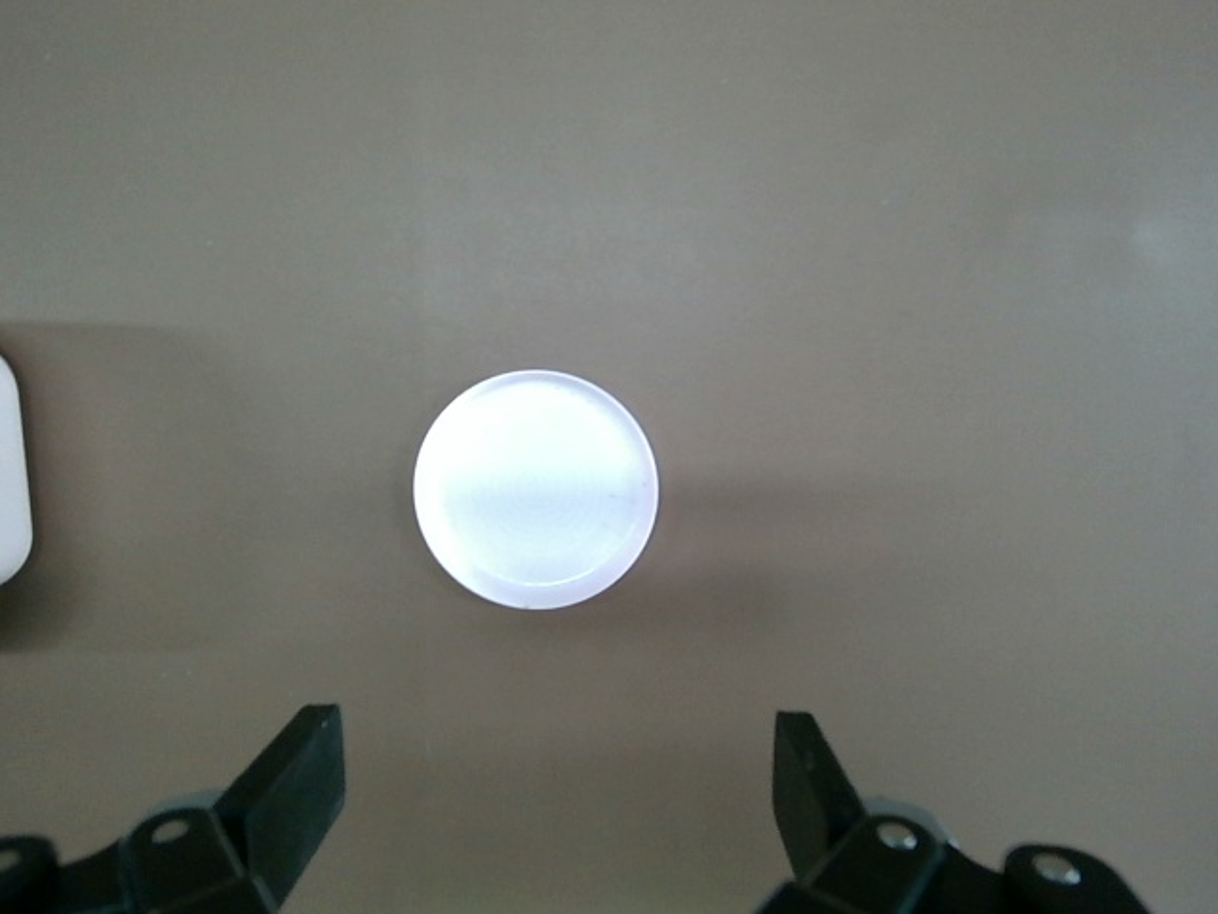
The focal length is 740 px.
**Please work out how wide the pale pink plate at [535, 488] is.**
0.185 m.

